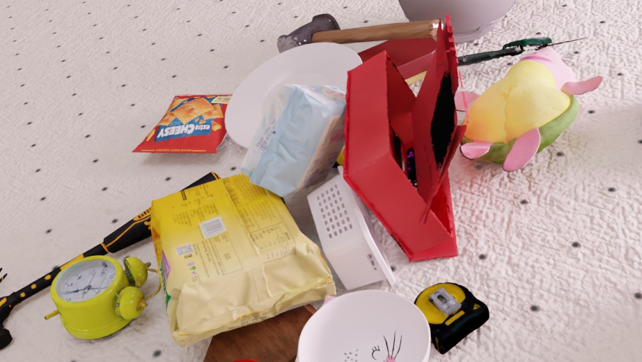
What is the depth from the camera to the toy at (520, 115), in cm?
75.3
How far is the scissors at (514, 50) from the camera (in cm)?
86.9
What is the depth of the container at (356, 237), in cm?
66.8
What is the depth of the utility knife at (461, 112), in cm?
83.6
